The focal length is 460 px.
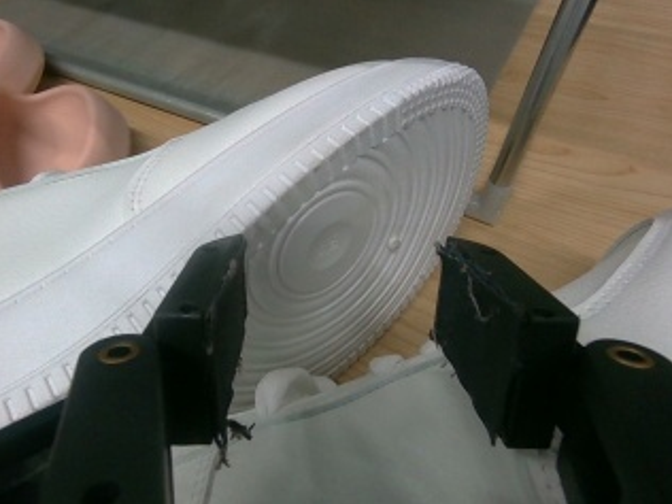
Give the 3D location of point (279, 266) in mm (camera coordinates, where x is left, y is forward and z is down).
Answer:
(16, 128, 4)

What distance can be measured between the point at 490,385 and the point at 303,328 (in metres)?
0.090

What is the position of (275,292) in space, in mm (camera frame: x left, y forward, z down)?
(18, 135, 12)

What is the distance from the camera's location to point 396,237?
178 mm

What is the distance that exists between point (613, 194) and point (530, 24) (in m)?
0.162

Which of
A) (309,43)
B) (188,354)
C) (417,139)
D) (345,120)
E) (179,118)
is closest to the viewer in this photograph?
(188,354)

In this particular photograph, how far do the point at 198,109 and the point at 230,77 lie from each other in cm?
3.9

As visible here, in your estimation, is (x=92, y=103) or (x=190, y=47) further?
(x=190, y=47)

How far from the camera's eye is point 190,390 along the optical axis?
7.1cm

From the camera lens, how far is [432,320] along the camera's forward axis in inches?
8.20

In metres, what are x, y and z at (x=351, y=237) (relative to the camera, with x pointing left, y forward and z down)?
(-0.005, 0.155, -0.005)

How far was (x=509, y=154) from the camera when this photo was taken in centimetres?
20.6

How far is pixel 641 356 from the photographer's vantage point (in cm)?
7.1

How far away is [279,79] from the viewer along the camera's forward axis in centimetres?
30.4

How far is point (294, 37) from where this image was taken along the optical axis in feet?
1.093

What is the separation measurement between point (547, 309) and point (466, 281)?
0.019 meters

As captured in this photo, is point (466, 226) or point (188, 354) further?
point (466, 226)

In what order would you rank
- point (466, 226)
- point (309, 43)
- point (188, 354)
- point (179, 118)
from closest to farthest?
point (188, 354), point (466, 226), point (179, 118), point (309, 43)

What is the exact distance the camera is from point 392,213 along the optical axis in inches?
6.59

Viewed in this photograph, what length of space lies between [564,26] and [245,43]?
0.234 m

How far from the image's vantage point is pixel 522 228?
23.7 cm

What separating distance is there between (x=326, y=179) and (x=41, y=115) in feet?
0.703

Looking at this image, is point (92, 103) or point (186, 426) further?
point (92, 103)
